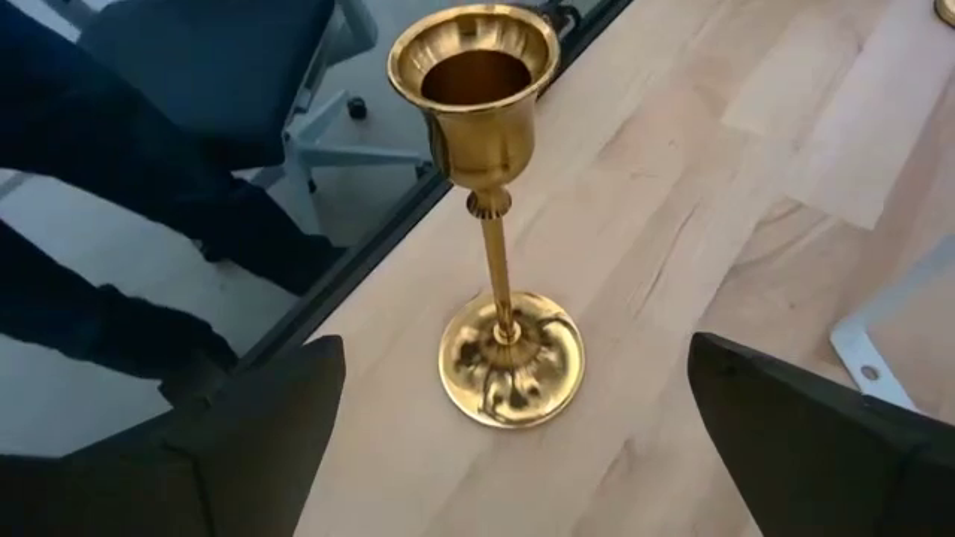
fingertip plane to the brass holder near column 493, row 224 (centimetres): 3.2
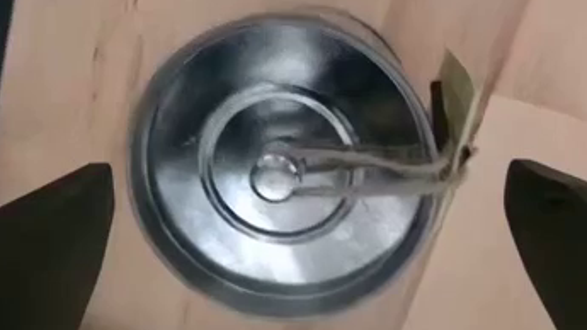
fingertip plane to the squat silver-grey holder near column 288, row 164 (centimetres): 1.6
